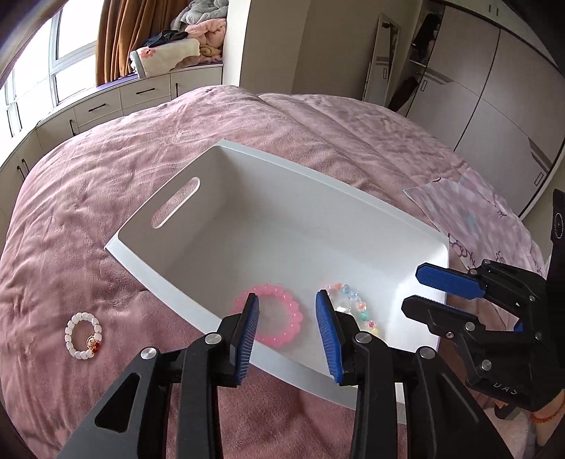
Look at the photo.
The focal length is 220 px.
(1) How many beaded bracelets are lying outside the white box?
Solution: Just one
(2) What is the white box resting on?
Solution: The white box is resting on the bed.
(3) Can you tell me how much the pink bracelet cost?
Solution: I can't tell what the pink bracelet cost just from looking at it.
(4) Is pixel (x=430, y=132) more in the foreground than pixel (x=263, y=414)? Yes or no?
Solution: no
(5) Find the distance between pixel (x=354, y=127) and the camera. (in meters) Digits only.
Solution: 0.629
(6) Of the bed near (x=141, y=148) and pixel (x=406, y=278), which sits deeper in the scene?
Solution: bed near (x=141, y=148)
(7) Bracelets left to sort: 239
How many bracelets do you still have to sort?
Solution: I still have 239 bracelets to sort.
